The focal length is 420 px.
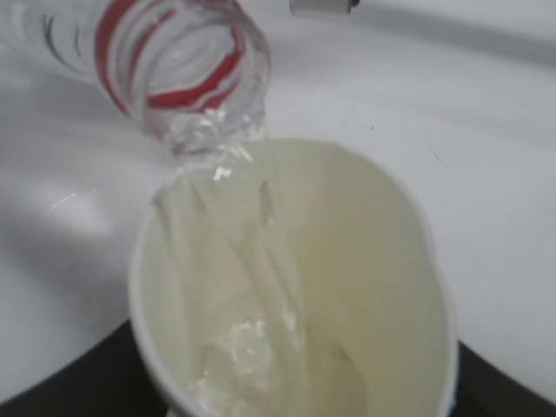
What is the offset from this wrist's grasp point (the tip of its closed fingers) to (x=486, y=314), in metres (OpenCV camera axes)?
(0.098, 0.025, 0.090)

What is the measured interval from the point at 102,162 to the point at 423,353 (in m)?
0.20

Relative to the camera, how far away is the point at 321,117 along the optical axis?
0.916ft

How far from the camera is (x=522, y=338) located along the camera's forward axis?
0.20m

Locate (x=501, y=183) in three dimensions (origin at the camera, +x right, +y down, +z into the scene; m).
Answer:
(0.136, -0.008, 0.264)

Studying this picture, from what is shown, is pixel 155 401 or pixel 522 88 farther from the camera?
pixel 522 88

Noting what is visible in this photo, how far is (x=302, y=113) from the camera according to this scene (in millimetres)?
280

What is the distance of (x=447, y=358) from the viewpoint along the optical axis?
0.08 m

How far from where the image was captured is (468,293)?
215 mm

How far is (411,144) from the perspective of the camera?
0.27 meters

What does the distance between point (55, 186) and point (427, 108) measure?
0.779ft

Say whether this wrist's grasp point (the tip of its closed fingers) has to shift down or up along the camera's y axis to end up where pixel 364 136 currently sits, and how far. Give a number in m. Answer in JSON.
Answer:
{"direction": "up", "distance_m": 0.071}

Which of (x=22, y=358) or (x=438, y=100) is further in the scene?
(x=438, y=100)

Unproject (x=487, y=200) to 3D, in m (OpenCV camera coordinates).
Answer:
(0.123, 0.002, 0.254)

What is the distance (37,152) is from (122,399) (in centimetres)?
20.2

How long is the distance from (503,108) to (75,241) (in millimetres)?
291

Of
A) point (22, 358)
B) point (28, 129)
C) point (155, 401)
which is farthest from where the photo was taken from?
point (28, 129)

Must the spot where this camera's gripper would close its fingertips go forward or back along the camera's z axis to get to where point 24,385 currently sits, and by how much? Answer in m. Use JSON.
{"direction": "forward", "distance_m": 0.041}

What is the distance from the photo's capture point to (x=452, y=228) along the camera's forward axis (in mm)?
238

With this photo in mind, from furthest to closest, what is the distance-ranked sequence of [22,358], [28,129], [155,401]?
[28,129]
[22,358]
[155,401]

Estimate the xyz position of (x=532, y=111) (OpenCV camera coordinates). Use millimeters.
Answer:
(183, -61, 312)

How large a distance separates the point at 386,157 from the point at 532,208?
90 mm

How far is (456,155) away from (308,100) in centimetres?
10.2

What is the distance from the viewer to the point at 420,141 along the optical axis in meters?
0.28

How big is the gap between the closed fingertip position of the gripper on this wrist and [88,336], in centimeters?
10.3

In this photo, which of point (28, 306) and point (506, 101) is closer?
point (28, 306)

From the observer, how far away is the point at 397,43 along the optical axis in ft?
1.10
